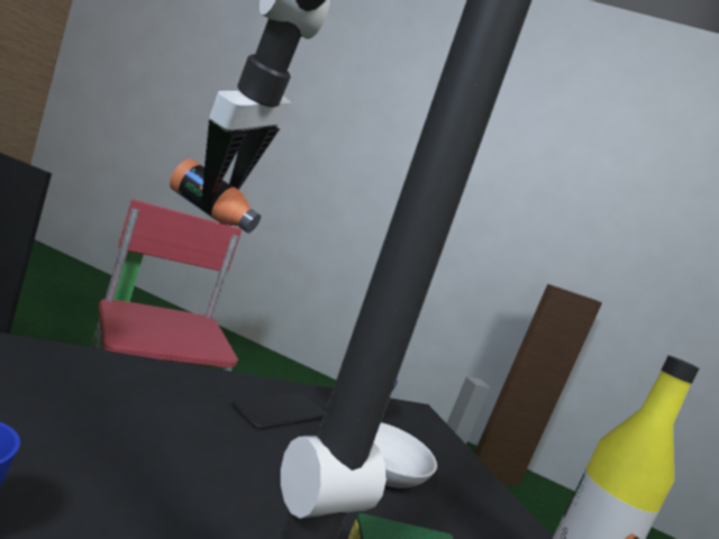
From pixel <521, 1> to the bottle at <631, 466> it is 17.6in.
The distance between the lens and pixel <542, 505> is 100.7in.
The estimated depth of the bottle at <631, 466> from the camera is 20.1in.
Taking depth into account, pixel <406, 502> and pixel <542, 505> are 89.6in apart.
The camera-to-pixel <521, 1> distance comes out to 12.6in.
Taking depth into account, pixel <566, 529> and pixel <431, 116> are 18.7in apart.
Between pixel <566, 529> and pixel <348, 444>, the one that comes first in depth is pixel <348, 444>.
